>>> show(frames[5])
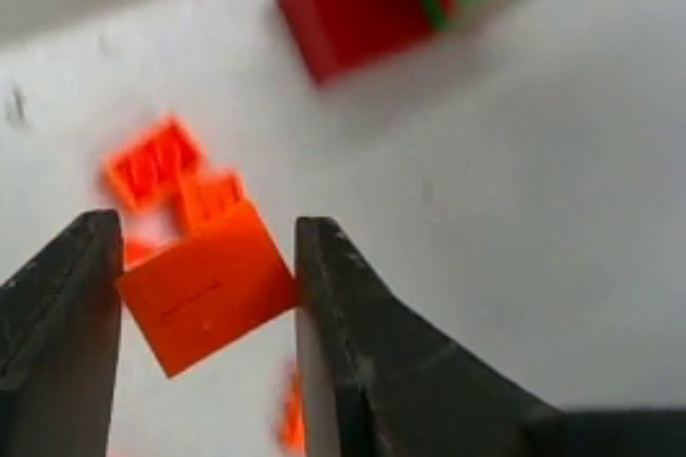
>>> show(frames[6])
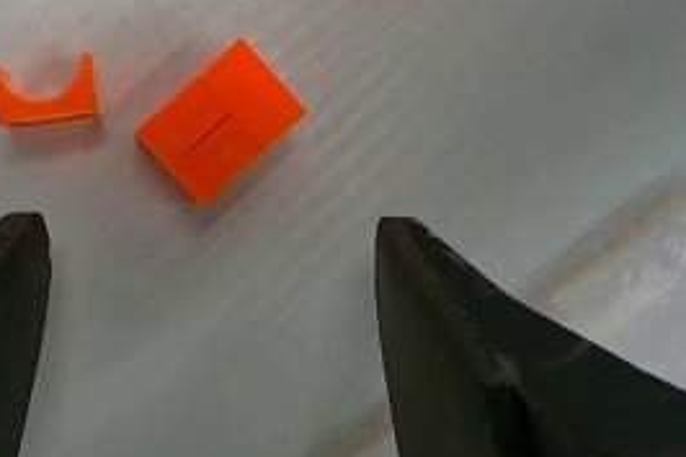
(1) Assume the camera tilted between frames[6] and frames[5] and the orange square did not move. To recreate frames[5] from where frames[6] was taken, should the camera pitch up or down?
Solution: up
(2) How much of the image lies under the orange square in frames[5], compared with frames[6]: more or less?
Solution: less
